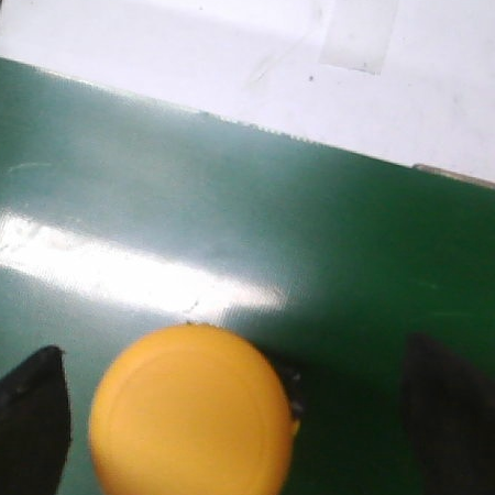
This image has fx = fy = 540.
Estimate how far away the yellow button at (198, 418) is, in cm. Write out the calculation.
True span ~ 3.9 cm
Opposite edges: (90, 418), (290, 418)
Span in the image = 290 - 90 = 200 px
Depth = focal length * true span / span in the image = 540 * 3.9 / 200 = 10.5 cm
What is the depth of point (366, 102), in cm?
25.9
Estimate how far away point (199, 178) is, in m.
0.185
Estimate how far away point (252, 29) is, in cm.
27.2
